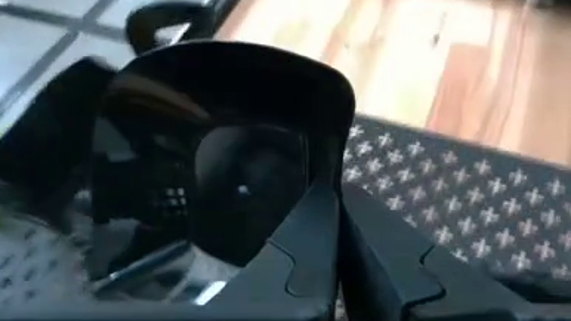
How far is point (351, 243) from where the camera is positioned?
87mm

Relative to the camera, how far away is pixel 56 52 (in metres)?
1.967

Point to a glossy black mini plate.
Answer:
[230,157]

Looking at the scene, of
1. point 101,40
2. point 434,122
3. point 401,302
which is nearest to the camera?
point 401,302

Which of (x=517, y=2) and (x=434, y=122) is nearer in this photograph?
(x=434, y=122)

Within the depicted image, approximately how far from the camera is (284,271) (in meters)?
0.066

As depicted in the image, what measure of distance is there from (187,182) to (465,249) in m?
0.129

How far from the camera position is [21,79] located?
74.85 inches

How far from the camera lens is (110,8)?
6.894ft

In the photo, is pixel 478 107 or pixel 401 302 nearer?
pixel 401 302

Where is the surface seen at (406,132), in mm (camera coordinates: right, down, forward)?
(63, -15, 246)

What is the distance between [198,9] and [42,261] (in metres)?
0.344

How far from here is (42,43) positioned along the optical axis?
2026mm

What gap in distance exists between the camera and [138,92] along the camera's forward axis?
0.132 meters

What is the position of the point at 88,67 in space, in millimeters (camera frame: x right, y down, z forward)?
(-102, -49, 248)

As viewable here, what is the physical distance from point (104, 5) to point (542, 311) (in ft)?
7.735

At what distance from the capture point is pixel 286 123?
4.92 inches

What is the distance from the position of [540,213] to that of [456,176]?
0.039 meters
